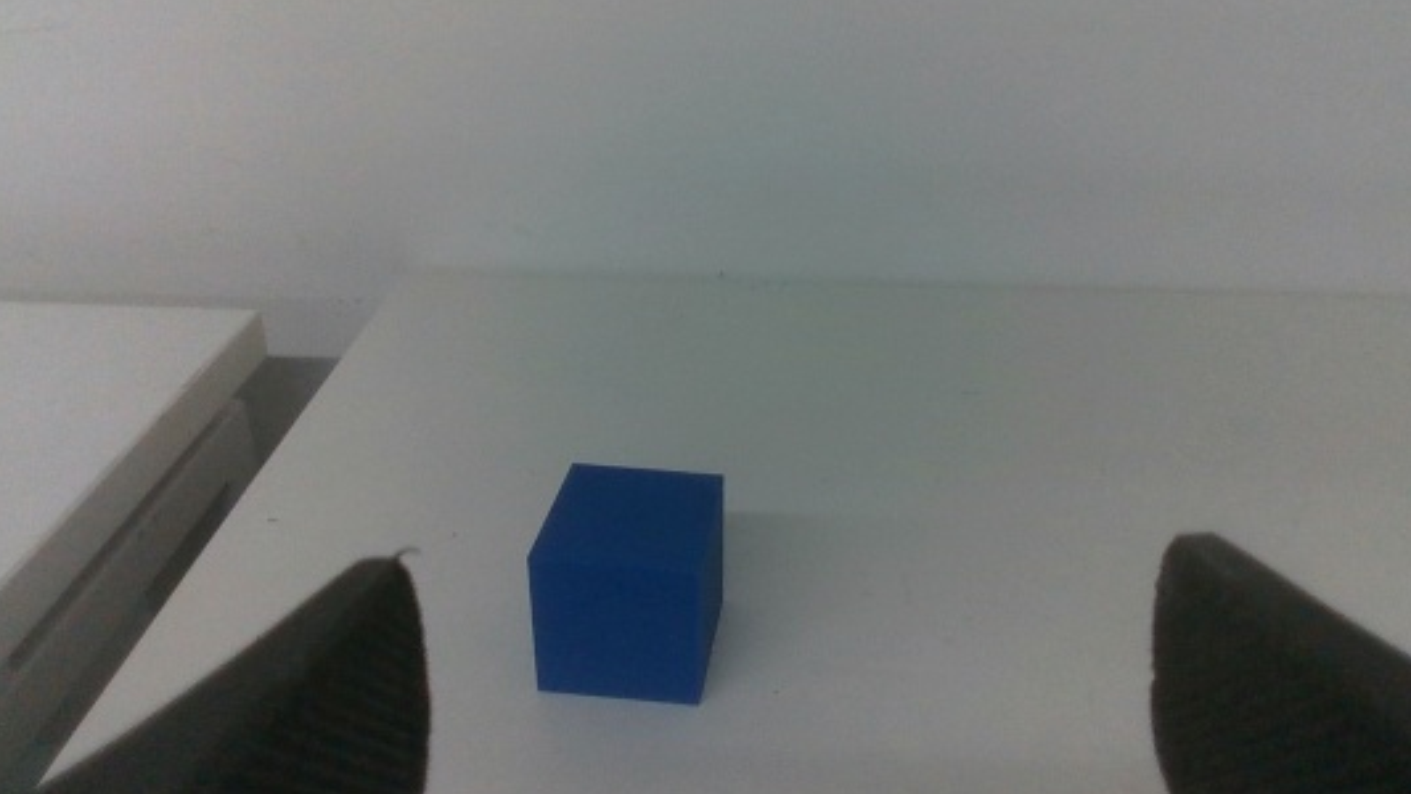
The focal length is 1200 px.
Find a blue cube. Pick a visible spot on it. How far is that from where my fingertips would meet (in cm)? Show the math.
Where the fingertips would meet: at (799, 622), depth ~ 11.9 cm
Blue cube: at (628, 580), depth ~ 34.2 cm
Ahead = object depth - fingertip depth = 34.2 - 11.9 = 22.3 cm
Right of the fingertips ~ -4.2 cm
Down from the fingertips ~ 4.2 cm
Distance = sqrt(ahead**2 + right**2 + down**2) = sqrt(22.3**2 + (-4.2)**2 + 4.2**2) = 23.1 cm
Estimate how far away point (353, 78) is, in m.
0.608
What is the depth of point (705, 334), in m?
0.587
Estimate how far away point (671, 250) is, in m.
0.644
